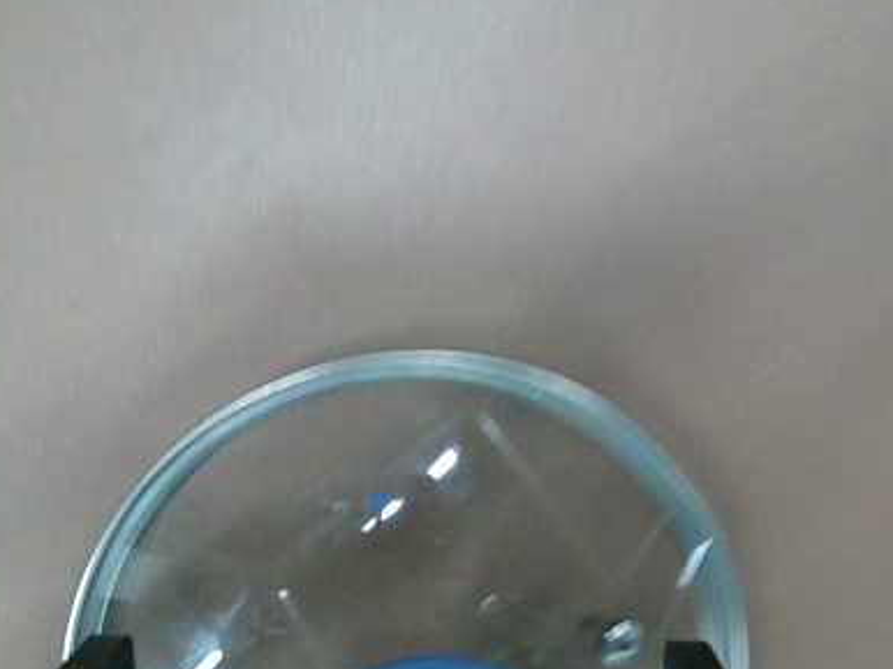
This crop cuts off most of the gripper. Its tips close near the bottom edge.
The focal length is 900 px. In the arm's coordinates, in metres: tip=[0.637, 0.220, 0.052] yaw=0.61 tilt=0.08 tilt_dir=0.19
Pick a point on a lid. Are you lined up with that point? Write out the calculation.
Lid: at (403, 505)
Spot straight below the gripper: (401, 540)
Offset right in the image ≈ 0.001 m
Offset up in the image ≈ 0.009 m
Image right, in the arm's axes = (cos(yaw), sin(yaw)) = (cos(0.61), sin(0.61)) = (0.820, 0.573)
Image up, in the arm's axes = (-sin(yaw), cos(yaw)) = (-0.573, 0.820)
Move = offset right × image right + offset up × image up = 0.001 × (0.820, 0.573) + 0.009 × (-0.573, 0.820) = (-0.004, 0.008) m
New position = tip + move = (0.637, 0.220) + (-0.004, 0.008) = (0.633, 0.228) m
Distance to move = √((-0.004)² + 0.008²) = 0.009 m
Lined up (within 0.02 m)? 0.009 < 0.02, so yes
